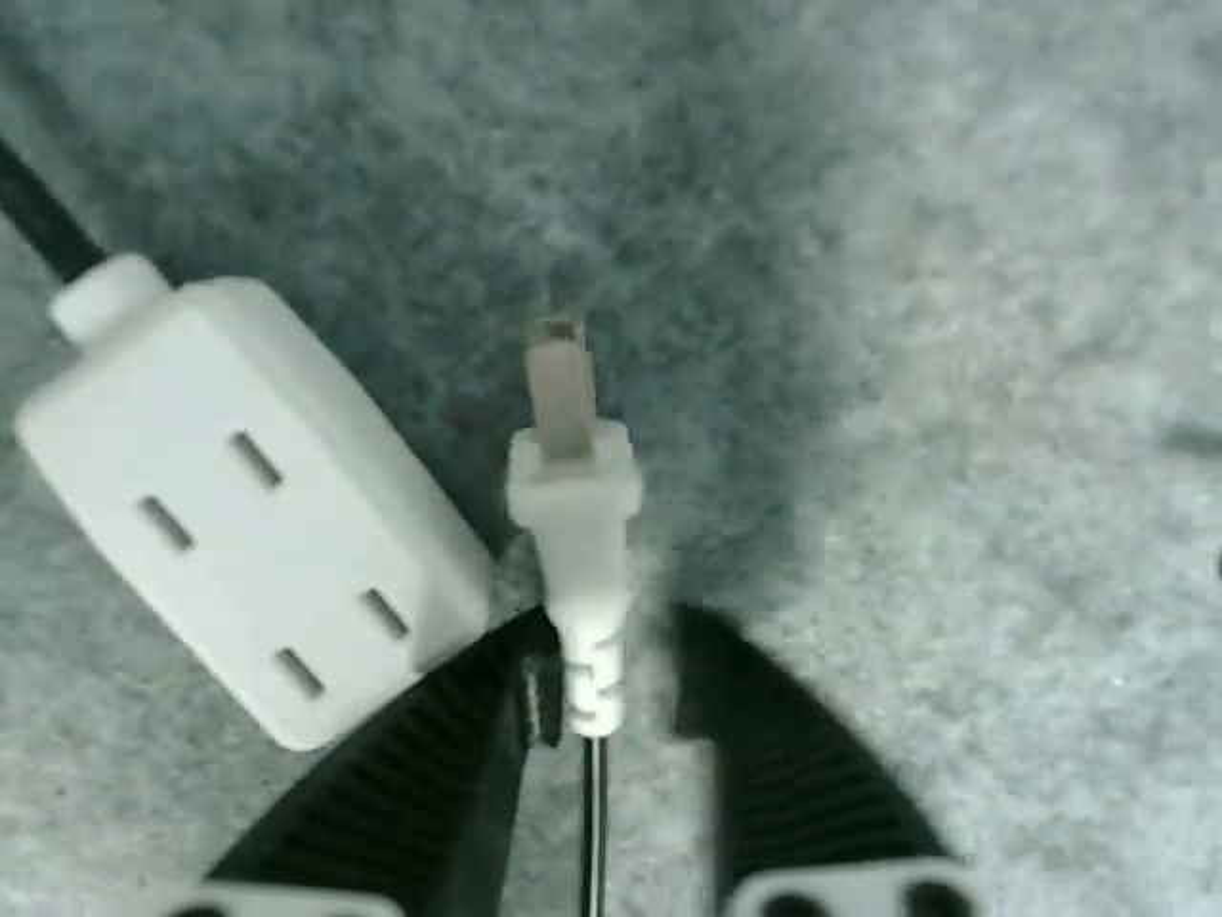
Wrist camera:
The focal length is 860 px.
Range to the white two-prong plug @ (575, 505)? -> The depth is 8.5 centimeters.
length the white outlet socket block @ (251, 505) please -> I'd put the white outlet socket block @ (251, 505) at 5.6 centimeters.
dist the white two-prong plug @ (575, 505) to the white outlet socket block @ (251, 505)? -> About 3.5 centimeters.
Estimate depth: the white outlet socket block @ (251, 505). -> About 9.1 centimeters from the camera.
